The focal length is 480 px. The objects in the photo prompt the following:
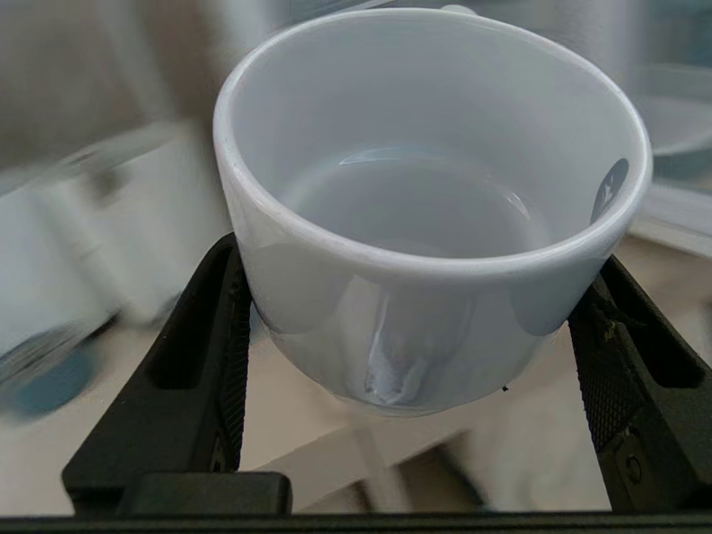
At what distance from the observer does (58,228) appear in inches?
26.05

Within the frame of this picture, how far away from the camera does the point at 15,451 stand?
55.9 cm

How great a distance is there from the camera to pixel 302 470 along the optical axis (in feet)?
1.592

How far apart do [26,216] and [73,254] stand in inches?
3.05

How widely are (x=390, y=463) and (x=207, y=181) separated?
16.99 inches

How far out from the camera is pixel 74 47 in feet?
1.802

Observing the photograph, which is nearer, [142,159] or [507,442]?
[142,159]

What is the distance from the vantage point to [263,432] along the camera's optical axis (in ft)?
1.620

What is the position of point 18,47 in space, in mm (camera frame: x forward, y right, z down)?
(539, -373, -242)

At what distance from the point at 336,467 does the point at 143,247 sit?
0.371 meters

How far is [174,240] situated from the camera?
64.4cm

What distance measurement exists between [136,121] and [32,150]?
132 mm

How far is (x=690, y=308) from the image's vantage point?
58.4cm

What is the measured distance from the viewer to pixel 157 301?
0.677 m

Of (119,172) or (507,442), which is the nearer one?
(119,172)

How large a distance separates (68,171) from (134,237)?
107 millimetres

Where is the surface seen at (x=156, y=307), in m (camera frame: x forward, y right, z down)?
(0.680, -0.278, 0.056)

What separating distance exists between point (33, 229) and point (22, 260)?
1.67 inches

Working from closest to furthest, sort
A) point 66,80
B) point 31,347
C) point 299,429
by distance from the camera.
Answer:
point 299,429, point 66,80, point 31,347

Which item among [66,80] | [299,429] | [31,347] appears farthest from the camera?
[31,347]

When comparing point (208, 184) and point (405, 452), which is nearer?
point (405, 452)

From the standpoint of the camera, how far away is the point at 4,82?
0.554 meters

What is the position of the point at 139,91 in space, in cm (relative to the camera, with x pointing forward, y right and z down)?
(59.4, -26.4, -21.5)
